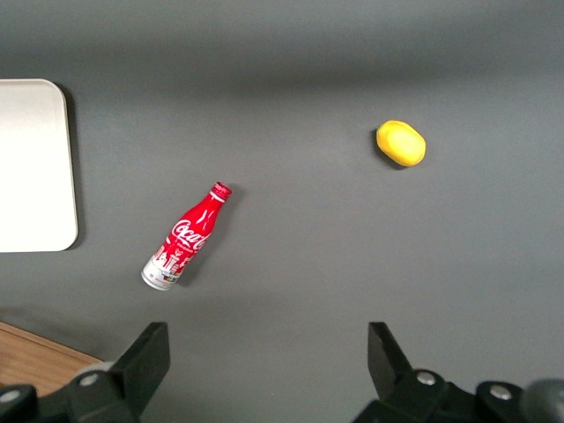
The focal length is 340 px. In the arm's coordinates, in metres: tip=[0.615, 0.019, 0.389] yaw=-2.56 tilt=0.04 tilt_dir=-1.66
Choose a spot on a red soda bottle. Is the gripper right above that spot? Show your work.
Red soda bottle: at (187, 234)
Spot straight below the gripper: (276, 219)
Offset right in the picture: about -0.134 m
Offset up in the picture: about -0.015 m
Picture right, in the arm's axes = (cos(yaw), sin(yaw)) = (cos(-2.56), sin(-2.56)) = (-0.836, -0.549)
Picture up, in the arm's axes = (-sin(yaw), cos(yaw)) = (0.549, -0.836)
Move = offset right * picture right + offset up * picture up = -0.134 * (-0.836, -0.549) + (-0.015) * (0.549, -0.836) = (0.104, 0.086) m
New position = tip + move = (0.615, 0.019) + (0.104, 0.086) = (0.719, 0.105) m
Distance to move = sqrt(0.104^2 + 0.086^2) = 0.135 m
Lined up (within 0.02 m)? 0.135 >= 0.02, so no
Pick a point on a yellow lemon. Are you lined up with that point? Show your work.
Yellow lemon: at (401, 144)
Spot straight below the gripper: (276, 219)
Offset right in the picture: about 0.193 m
Offset up in the picture: about 0.115 m
Picture right, in the arm's axes = (cos(yaw), sin(yaw)) = (cos(-2.56), sin(-2.56)) = (-0.836, -0.549)
Picture up, in the arm's axes = (-sin(yaw), cos(yaw)) = (0.549, -0.836)
Move = offset right * picture right + offset up * picture up = 0.193 * (-0.836, -0.549) + 0.115 * (0.549, -0.836) = (-0.098, -0.202) m
New position = tip + move = (0.615, 0.019) + (-0.098, -0.202) = (0.517, -0.183) m
Distance to move = sqrt((-0.098)^2 + (-0.202)^2) = 0.225 m
Lined up (within 0.02 m)? 0.225 >= 0.02, so no
